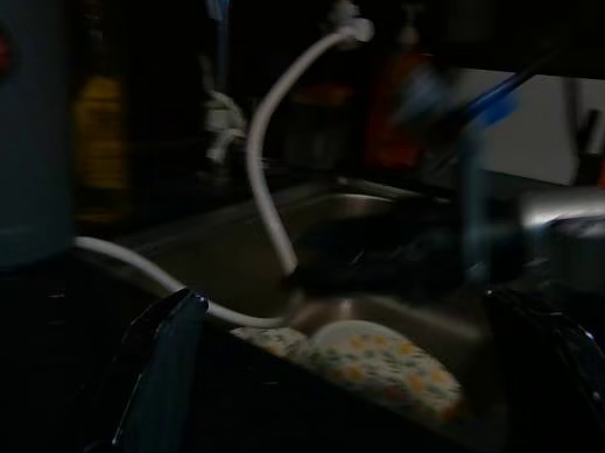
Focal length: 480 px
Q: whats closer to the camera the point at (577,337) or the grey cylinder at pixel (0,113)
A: the point at (577,337)
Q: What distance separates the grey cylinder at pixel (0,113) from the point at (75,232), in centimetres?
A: 12.3 centimetres
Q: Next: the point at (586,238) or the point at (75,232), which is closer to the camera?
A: the point at (586,238)
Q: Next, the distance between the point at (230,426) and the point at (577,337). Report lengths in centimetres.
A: 19.2 centimetres
